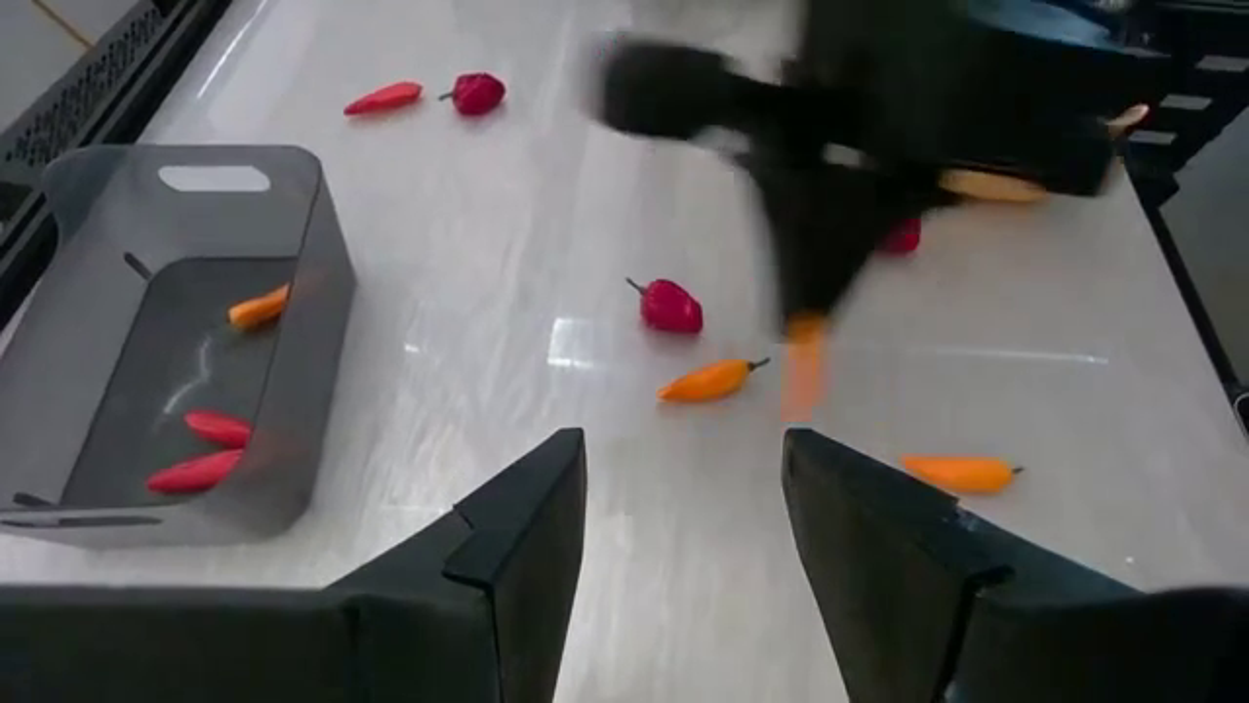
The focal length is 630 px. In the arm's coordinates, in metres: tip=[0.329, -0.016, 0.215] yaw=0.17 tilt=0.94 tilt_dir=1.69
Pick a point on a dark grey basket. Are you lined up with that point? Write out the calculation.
Dark grey basket: at (127, 354)
Going straight down, the gripper lands at: (625, 661)
Gap right in the image ~ -0.284 m
Gap up in the image ~ 0.153 m
Image right, in the arm's axes = (cos(yaw), sin(yaw)) = (cos(0.17), sin(0.17)) = (0.986, 0.169)
Image up, in the arm's axes = (-sin(yaw), cos(yaw)) = (-0.169, 0.986)
Move = gap right * image right + gap up * image up = -0.284 * (0.986, 0.169) + 0.153 * (-0.169, 0.986) = (-0.306, 0.103) m
Goal = tip + move = (0.329, -0.016) + (-0.306, 0.103) = (0.023, 0.087) m
Length of the move = sqrt((-0.306)**2 + 0.103**2) = 0.323 m
Lined up (within 0.02 m)? 0.323 >= 0.02, so no
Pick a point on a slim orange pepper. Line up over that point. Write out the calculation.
Slim orange pepper: at (968, 475)
Going straight down, the gripper lands at: (625, 661)
Gap right in the image ~ 0.181 m
Gap up in the image ~ 0.089 m
Image right, in the arm's axes = (cos(yaw), sin(yaw)) = (cos(0.17), sin(0.17)) = (0.986, 0.169)
Image up, in the arm's axes = (-sin(yaw), cos(yaw)) = (-0.169, 0.986)
Move = gap right * image right + gap up * image up = 0.181 * (0.986, 0.169) + 0.089 * (-0.169, 0.986) = (0.163, 0.118) m
Goal = tip + move = (0.329, -0.016) + (0.163, 0.118) = (0.492, 0.102) m
Length of the move = sqrt(0.163**2 + 0.118**2) = 0.201 m
Lined up before the move (within 0.02 m)? 0.201 >= 0.02, so no
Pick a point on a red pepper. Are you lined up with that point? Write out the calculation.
Red pepper: at (670, 305)
Going straight down, the gripper lands at: (625, 661)
Gap right in the image ~ 0.023 m
Gap up in the image ~ 0.183 m
Image right, in the arm's axes = (cos(yaw), sin(yaw)) = (cos(0.17), sin(0.17)) = (0.986, 0.169)
Image up, in the arm's axes = (-sin(yaw), cos(yaw)) = (-0.169, 0.986)
Move = gap right * image right + gap up * image up = 0.023 * (0.986, 0.169) + 0.183 * (-0.169, 0.986) = (-0.008, 0.184) m
Goal = tip + move = (0.329, -0.016) + (-0.008, 0.184) = (0.321, 0.168) m
Length of the move = sqrt((-0.008)**2 + 0.184**2) = 0.184 m
Lined up (within 0.02 m)? 0.184 >= 0.02, so no
